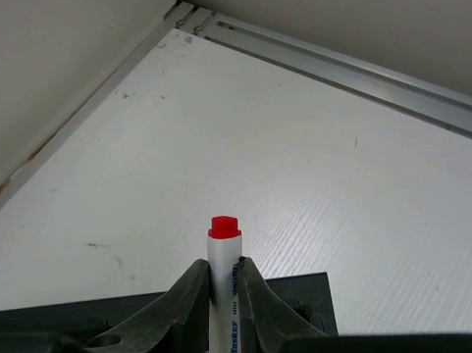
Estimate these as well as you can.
- What's the range from the camera to the red marker at 224,234?
(A) 140 mm (B) 74 mm (C) 39 mm
- A
